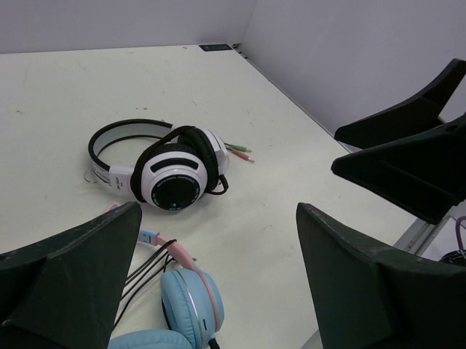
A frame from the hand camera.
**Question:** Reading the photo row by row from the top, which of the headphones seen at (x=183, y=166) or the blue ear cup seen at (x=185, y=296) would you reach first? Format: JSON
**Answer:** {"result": "the headphones"}

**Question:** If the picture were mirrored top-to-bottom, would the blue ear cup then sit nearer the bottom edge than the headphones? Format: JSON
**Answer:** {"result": "no"}

